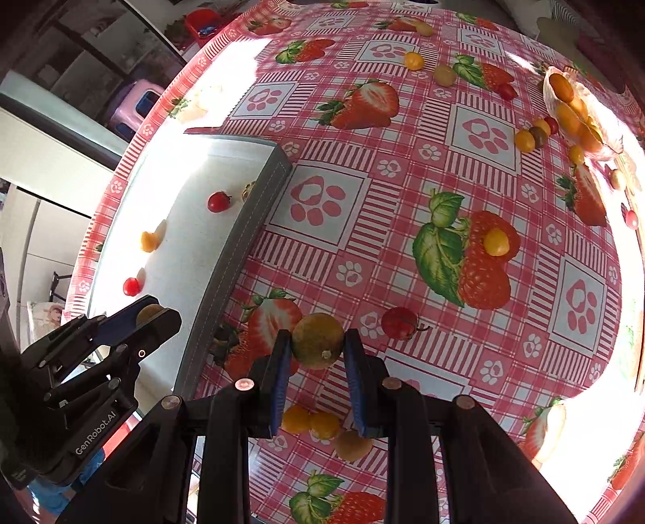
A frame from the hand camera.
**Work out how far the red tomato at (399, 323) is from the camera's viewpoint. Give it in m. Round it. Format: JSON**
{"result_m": 0.15}

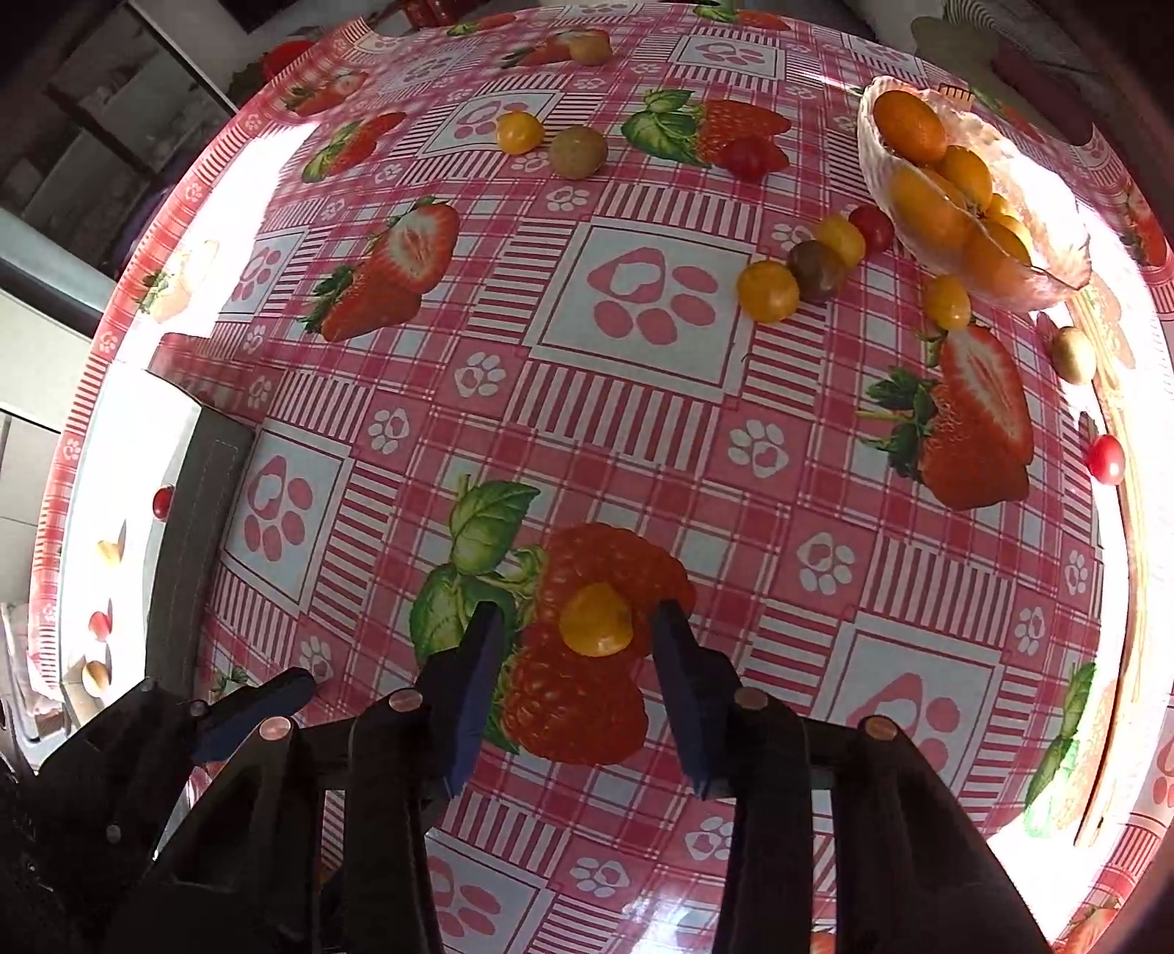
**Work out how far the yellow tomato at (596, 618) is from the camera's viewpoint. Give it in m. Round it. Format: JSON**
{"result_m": 0.11}

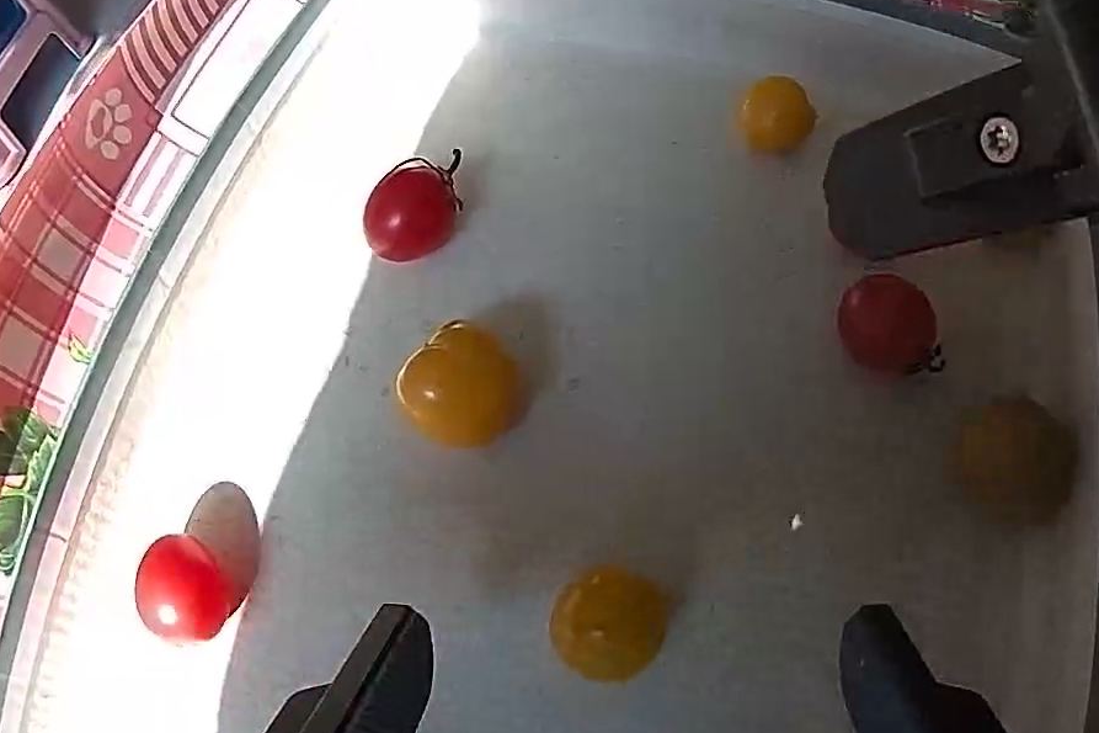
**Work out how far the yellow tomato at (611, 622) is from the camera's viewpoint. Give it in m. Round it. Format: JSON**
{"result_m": 0.13}

